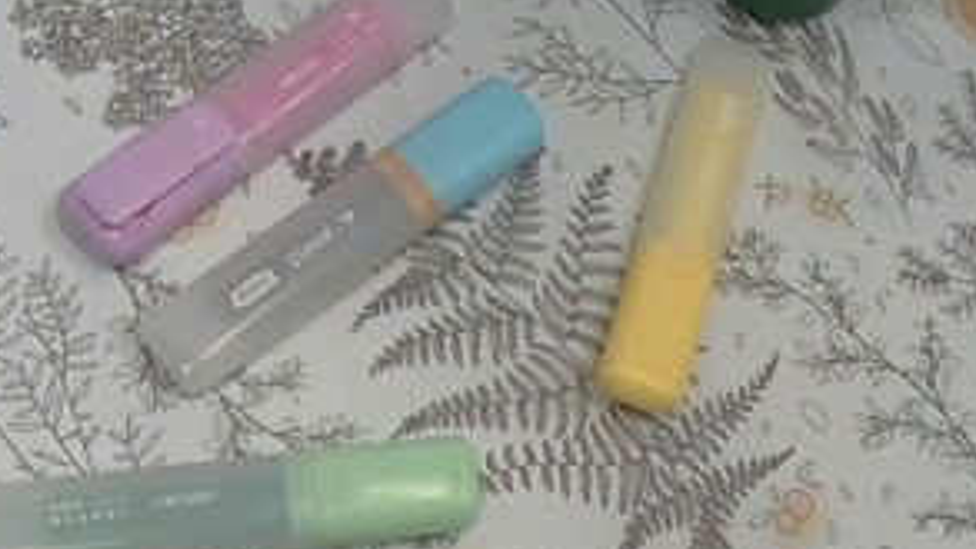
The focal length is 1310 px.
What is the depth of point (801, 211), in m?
0.39
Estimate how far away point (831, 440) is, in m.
0.37
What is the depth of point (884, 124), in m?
0.41
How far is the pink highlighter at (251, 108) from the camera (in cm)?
32.7
